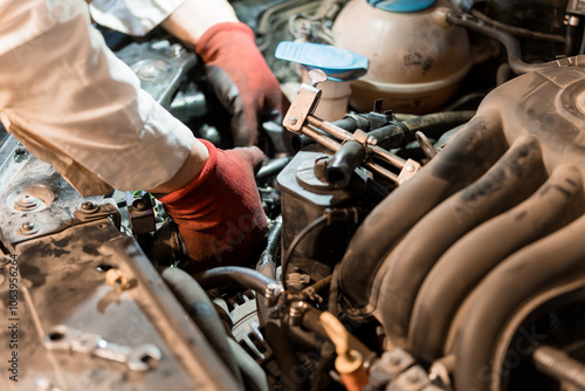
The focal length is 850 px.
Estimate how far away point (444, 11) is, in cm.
98.3
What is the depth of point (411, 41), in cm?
96.9
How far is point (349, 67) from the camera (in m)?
0.886
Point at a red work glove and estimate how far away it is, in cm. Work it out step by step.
Position in the image: (220, 208)
Endpoints: (207, 268), (234, 149)
Size in the image = sqrt((234 - 207)**2 + (268 - 149)**2) = 122 px
True size ~ 11.5 cm
Depth = focal length * true size / size in the image = 850 * 11.5 / 122 = 80.1 cm
